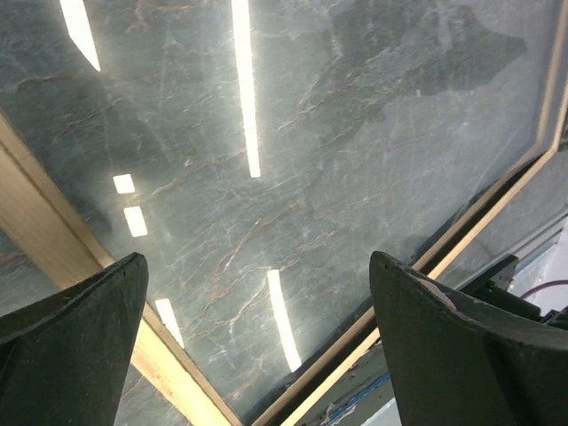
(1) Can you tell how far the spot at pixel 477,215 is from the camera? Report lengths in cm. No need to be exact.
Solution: 40 centimeters.
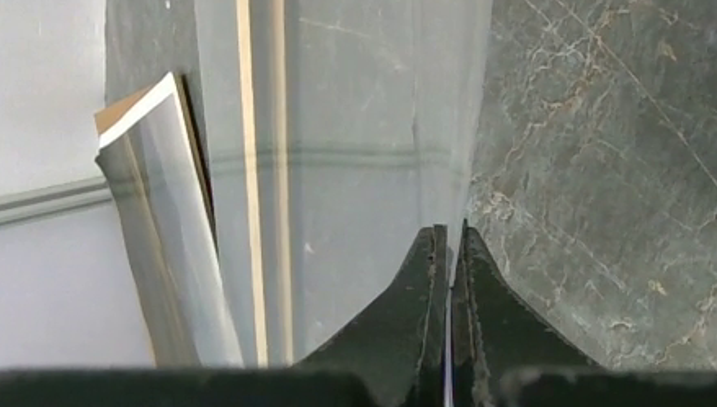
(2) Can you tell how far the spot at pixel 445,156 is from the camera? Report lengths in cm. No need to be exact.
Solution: 23 centimeters.
